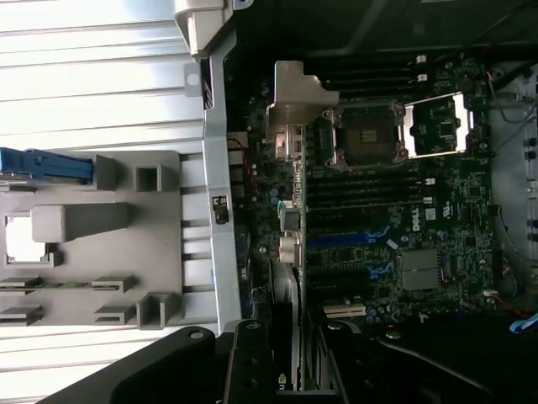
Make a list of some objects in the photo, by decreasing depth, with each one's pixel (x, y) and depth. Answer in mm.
1. green computer motherboard: [408, 238]; 383 mm
2. blue plastic part: [367, 237]; 377 mm
3. blue plastic part: [374, 273]; 376 mm
4. blue plastic part: [519, 326]; 297 mm
5. blue plastic part: [39, 164]; 266 mm

